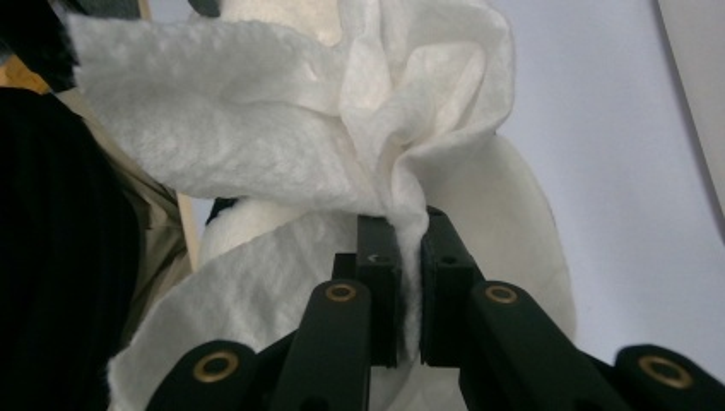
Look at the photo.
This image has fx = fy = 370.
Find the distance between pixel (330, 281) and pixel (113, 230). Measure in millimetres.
318 mm.

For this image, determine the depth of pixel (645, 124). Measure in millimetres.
251 mm.

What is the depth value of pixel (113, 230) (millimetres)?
316 mm.

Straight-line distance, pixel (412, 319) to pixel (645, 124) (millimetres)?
259 mm.

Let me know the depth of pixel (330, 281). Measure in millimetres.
75 mm.

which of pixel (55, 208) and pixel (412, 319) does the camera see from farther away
Pixel (55, 208).

